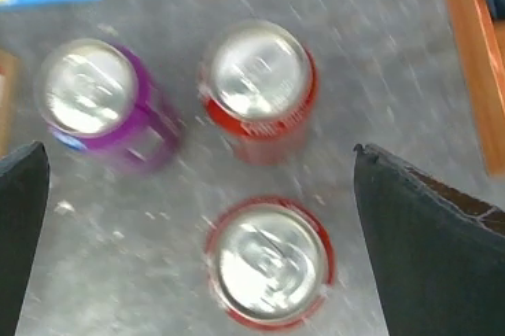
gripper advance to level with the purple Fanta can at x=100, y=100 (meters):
0.10
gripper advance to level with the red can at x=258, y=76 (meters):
0.11
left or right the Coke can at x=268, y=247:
right
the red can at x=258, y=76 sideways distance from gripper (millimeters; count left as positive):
-30
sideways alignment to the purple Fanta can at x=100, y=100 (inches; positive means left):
2
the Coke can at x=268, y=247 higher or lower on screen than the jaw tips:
lower
